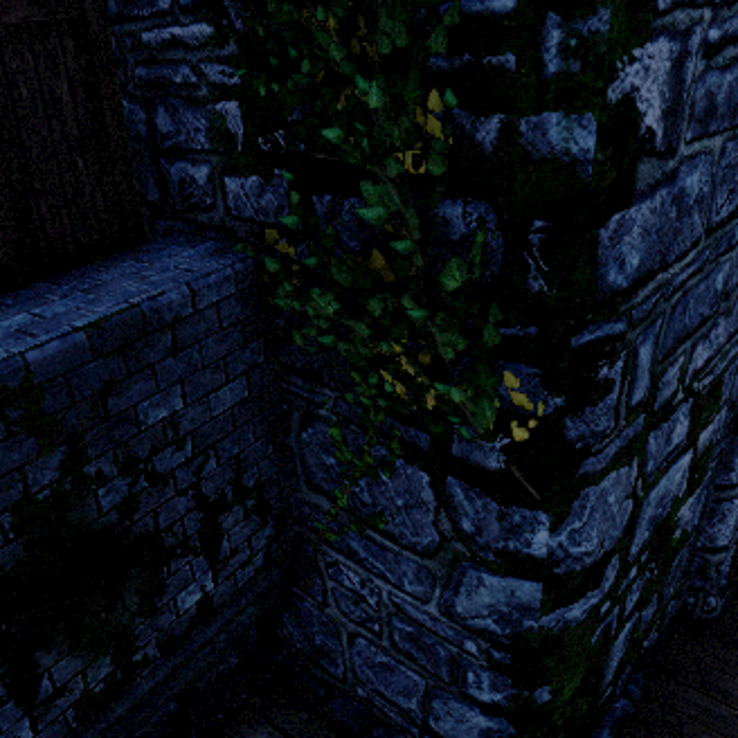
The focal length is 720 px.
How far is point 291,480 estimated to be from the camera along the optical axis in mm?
5486

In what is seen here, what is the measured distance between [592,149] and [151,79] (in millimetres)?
3025

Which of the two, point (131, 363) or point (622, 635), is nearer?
point (131, 363)

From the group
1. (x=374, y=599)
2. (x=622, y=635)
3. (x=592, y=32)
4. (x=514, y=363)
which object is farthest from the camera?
(x=622, y=635)

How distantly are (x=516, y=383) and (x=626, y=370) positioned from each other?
0.66m

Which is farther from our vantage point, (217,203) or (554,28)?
(217,203)

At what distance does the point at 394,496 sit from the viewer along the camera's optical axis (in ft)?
15.7

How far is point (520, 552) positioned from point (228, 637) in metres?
2.46

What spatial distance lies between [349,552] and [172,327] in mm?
2254

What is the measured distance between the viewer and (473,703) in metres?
5.06

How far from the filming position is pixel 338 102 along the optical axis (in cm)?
383

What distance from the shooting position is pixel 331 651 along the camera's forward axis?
6017mm

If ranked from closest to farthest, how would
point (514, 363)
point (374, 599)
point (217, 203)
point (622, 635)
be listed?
1. point (514, 363)
2. point (217, 203)
3. point (374, 599)
4. point (622, 635)

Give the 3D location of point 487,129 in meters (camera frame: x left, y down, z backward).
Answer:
(-0.51, -1.09, -3.48)

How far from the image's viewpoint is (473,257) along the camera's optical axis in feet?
12.2

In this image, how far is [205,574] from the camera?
4905 millimetres

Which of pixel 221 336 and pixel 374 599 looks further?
pixel 374 599

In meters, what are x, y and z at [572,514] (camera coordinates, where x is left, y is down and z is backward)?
(-1.13, 0.84, -4.30)

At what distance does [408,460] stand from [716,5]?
9.08 feet

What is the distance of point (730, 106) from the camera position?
4224mm

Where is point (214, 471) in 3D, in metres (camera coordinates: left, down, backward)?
(1.06, 0.70, -4.74)

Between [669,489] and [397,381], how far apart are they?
99.3 inches

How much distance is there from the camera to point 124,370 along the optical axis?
390cm
